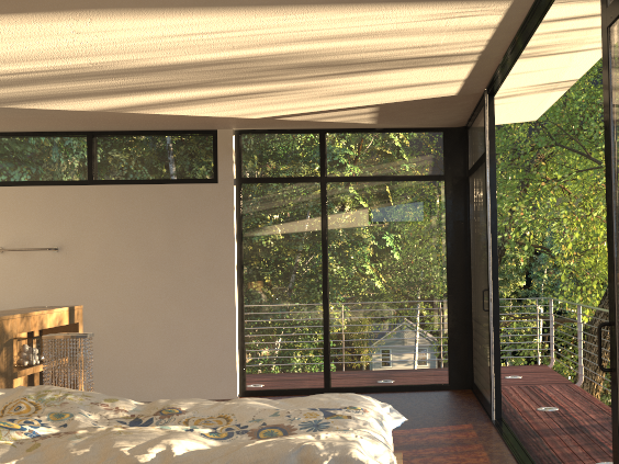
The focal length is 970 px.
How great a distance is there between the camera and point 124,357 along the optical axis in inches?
362

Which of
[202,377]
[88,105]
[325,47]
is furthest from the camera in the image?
[202,377]

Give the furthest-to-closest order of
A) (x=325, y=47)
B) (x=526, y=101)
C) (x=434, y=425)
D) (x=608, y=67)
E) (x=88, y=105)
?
(x=526, y=101) → (x=434, y=425) → (x=88, y=105) → (x=325, y=47) → (x=608, y=67)

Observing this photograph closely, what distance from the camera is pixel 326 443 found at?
3.32 m

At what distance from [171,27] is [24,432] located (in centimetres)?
173

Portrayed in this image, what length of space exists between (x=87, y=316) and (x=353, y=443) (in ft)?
20.6

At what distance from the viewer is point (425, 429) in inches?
275

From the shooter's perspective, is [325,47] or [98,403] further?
[325,47]

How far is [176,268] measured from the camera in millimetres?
9198

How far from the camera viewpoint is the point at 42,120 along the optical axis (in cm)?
695

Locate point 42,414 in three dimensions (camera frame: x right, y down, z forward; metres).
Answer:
(-1.05, 0.73, 4.11)

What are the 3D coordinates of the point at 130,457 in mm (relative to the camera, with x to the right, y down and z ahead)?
(-578, 741, 3325)

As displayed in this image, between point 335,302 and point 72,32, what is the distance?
5.39m

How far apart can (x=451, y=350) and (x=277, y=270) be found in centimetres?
180

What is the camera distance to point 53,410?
4.15 m

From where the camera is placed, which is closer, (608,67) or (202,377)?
(608,67)

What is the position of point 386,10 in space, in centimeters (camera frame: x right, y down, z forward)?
(35, -101, 445)

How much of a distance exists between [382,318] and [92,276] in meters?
2.64

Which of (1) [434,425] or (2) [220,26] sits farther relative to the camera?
(1) [434,425]

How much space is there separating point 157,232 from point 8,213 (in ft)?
4.34

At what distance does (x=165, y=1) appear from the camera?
3872mm

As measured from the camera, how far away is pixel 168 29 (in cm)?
427

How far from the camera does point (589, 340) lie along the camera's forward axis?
38.8 ft
